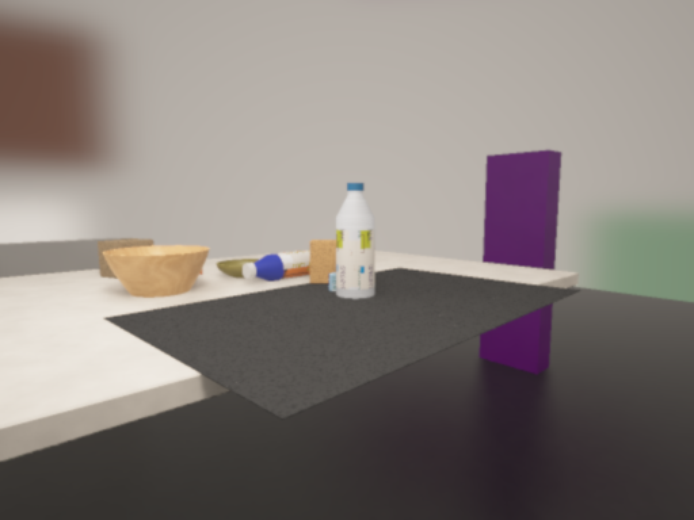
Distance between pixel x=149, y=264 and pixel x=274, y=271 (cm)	24.4
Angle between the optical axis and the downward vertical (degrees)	83
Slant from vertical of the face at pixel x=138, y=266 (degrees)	22
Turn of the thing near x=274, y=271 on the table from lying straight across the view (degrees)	45
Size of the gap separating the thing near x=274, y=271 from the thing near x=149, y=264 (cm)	7.4
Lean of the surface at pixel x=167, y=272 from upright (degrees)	26
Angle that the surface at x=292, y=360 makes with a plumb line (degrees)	90
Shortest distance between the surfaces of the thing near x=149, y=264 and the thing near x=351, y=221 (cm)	23.8
